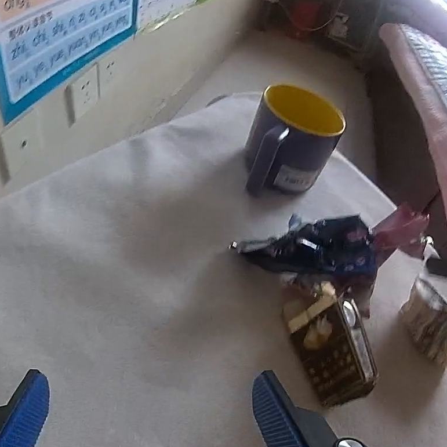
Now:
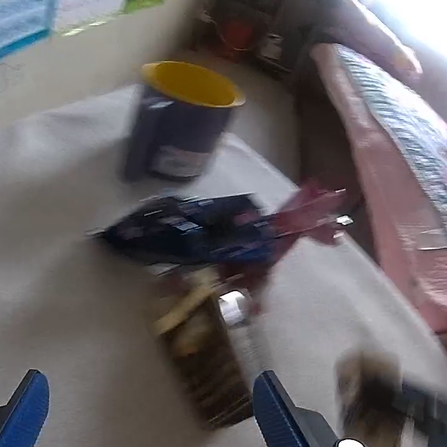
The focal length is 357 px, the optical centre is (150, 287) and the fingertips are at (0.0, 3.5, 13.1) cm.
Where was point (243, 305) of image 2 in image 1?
[358, 310]
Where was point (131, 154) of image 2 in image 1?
[255, 173]
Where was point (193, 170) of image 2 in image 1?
[306, 185]
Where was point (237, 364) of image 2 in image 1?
[354, 358]
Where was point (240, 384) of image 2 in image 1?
[353, 373]
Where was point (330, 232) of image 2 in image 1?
[420, 248]
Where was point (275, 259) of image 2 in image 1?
[377, 269]
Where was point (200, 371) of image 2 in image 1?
[321, 362]
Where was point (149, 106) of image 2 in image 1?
[275, 136]
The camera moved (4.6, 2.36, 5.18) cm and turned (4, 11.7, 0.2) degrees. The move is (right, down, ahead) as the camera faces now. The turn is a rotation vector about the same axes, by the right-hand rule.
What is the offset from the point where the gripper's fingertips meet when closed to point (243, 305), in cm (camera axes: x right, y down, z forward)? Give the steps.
Match in image 1: (358, 310)
Lens distortion: too large to triangulate
Estimated depth ≈ 19.4 cm
Right of the camera = (x - centre x) × depth / focal length = (243 - 150) × 19.4 / 357 = 5.1 cm
Down from the camera = (y - centre y) × depth / focal length = (305 - 287) × 19.4 / 357 = 1.0 cm
Offset = (right, down, depth) - fingertips = (5.1, 1.0, 19.4) - (0.0, 3.5, 13.1) = (5.1, -2.5, 6.3) cm
Is that point where the fingertips would close? no
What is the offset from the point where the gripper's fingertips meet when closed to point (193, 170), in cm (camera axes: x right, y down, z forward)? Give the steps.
Match in image 1: (306, 185)
Lens distortion: too large to triangulate
Estimated depth ≈ 29.9 cm
Right of the camera ≈ 3.8 cm
Down from the camera ≈ -10.2 cm
Offset = (right, down, depth) - fingertips = (3.8, -10.2, 29.9) - (0.0, 3.5, 13.1) = (3.8, -13.7, 16.8) cm
Is that point where the fingertips would close? no
